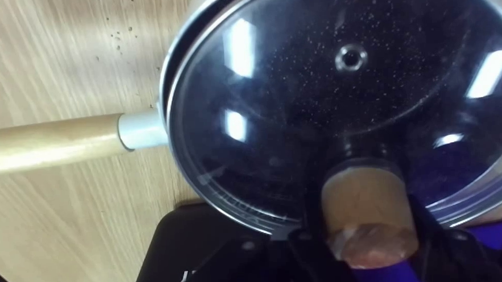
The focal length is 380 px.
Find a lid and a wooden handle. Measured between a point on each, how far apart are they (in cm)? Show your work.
Lid: pixel (427, 71), depth ≈ 14.1 cm
Wooden handle: pixel (29, 147), depth ≈ 21.6 cm
Difference across the image ≈ 20.2 cm
Depth difference = 21.6 − 14.1 = 7.5 cm
Straight-line distance = √(difference across the image² + depth difference²) = √(20.2² + 7.5²) = 21.5 cm
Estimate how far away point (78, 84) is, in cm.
28.8
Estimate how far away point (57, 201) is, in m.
0.428
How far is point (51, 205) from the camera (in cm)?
43.5
